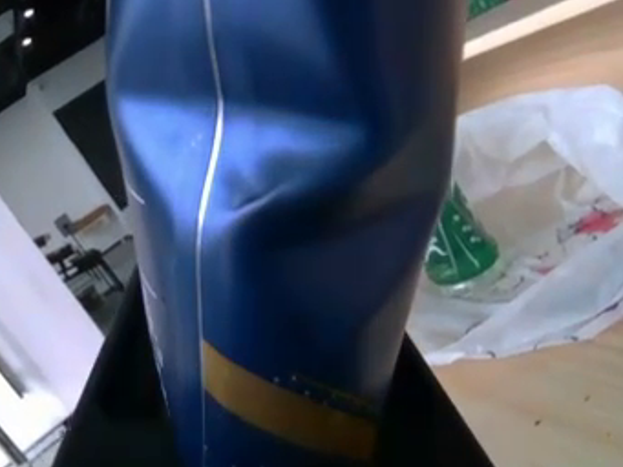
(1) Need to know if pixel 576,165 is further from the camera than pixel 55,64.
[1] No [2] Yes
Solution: 1
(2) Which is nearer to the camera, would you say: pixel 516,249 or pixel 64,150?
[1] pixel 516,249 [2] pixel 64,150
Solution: 1
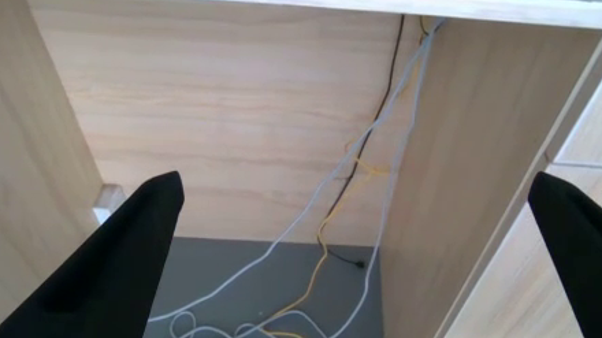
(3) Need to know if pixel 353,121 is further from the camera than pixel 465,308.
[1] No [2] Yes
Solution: 2
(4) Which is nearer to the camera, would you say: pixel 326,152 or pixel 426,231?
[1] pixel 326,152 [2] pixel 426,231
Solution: 2
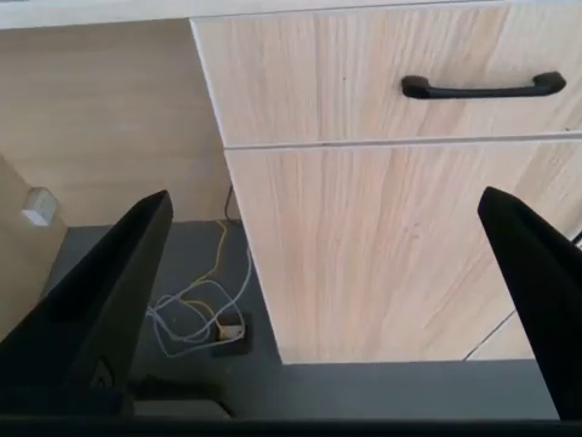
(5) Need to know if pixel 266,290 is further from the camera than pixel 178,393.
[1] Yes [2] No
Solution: 2
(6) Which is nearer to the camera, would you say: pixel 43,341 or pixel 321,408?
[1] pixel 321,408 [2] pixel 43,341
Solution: 2
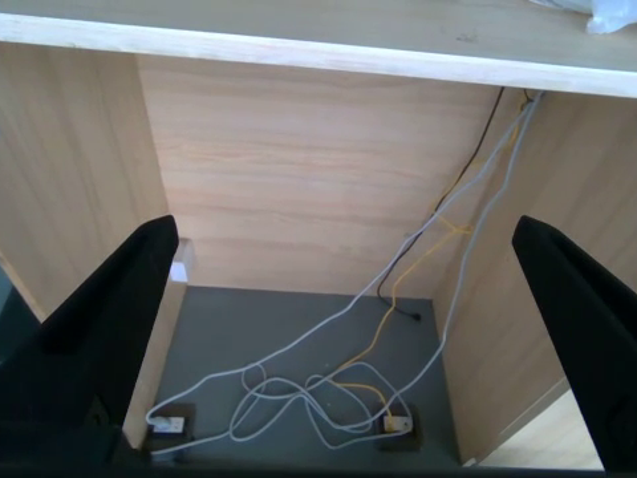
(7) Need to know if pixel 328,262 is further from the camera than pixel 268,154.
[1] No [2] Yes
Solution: 2
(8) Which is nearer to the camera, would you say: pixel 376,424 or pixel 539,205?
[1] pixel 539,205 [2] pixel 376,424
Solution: 1
